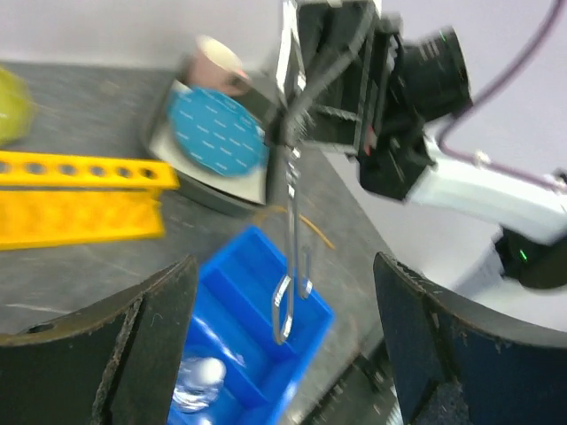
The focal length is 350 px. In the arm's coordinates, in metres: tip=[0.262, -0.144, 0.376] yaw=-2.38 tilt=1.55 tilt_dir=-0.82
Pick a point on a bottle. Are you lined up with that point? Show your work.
Bottle: at (201, 374)
Where the gripper would land if it went straight down: (103, 398)
Gap right in the picture ≈ 0.077 m
Gap up in the picture ≈ 0.019 m
Picture right, in the arm's axes = (cos(yaw), sin(yaw)) = (cos(-2.38), sin(-2.38)) = (-0.724, -0.690)
Picture up, in the arm's axes = (-sin(yaw), cos(yaw)) = (0.690, -0.724)
Move = gap right × picture right + gap up × picture up = 0.077 × (-0.724, -0.690) + 0.019 × (0.690, -0.724) = (-0.043, -0.067) m
Goal = tip + move = (0.262, -0.144) + (-0.043, -0.067) = (0.219, -0.211) m
Length of the move = √((-0.043)² + (-0.067)²) = 0.080 m
Lined up (within 0.02 m)? 0.080 ≥ 0.02, so no
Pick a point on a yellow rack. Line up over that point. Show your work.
Yellow rack: at (59, 199)
Where the gripper would land if it went straight down: (103, 398)
Gap right in the picture ≈ -0.128 m
Gap up in the picture ≈ 0.224 m
Picture right, in the arm's axes = (cos(yaw), sin(yaw)) = (cos(-2.38), sin(-2.38)) = (-0.724, -0.690)
Picture up, in the arm's axes = (-sin(yaw), cos(yaw)) = (0.690, -0.724)
Move = gap right × picture right + gap up × picture up = -0.128 × (-0.724, -0.690) + 0.224 × (0.690, -0.724) = (0.247, -0.074) m
Goal = tip + move = (0.262, -0.144) + (0.247, -0.074) = (0.509, -0.218) m
Length of the move = √(0.247² + (-0.074)²) = 0.258 m
Already lined up (within 0.02 m)? 0.258 ≥ 0.02, so no
